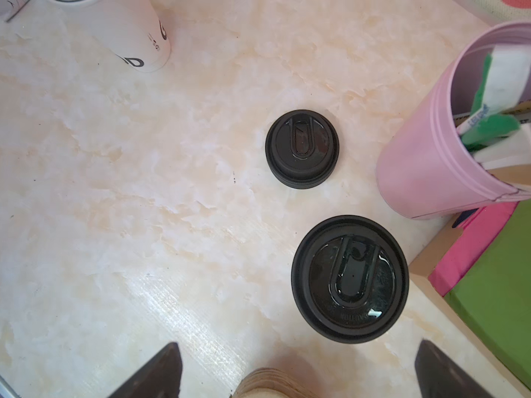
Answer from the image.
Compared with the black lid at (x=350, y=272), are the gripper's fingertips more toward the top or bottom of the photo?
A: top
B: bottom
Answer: B
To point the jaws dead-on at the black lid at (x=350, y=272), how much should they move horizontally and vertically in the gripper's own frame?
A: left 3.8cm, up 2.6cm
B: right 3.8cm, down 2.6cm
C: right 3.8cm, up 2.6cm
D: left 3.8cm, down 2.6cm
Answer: B
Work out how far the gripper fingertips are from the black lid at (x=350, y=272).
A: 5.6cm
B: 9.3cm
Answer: B
